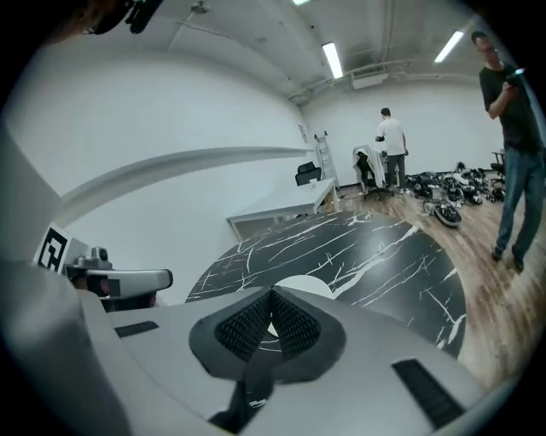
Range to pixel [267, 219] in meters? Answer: 1.88 m
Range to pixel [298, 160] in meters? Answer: 2.87 m
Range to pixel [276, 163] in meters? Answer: 2.21 m
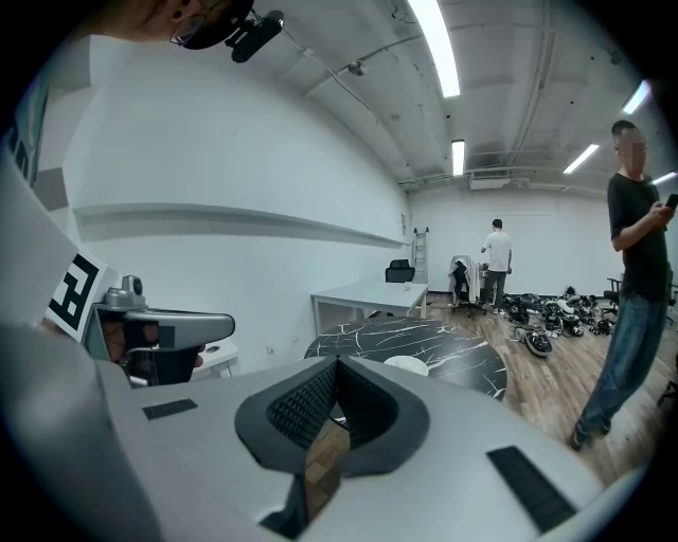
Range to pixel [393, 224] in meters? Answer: 3.23 m
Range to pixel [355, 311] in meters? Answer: 2.30 m
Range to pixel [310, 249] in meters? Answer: 1.62 m
